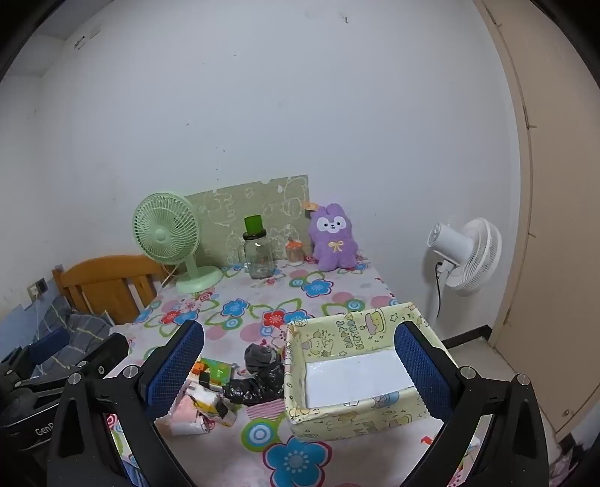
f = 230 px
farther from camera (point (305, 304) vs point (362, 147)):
Point (362, 147)
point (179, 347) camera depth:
0.08m
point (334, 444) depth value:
0.22m
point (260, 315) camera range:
0.52m
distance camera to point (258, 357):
0.34m
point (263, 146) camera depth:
0.69m
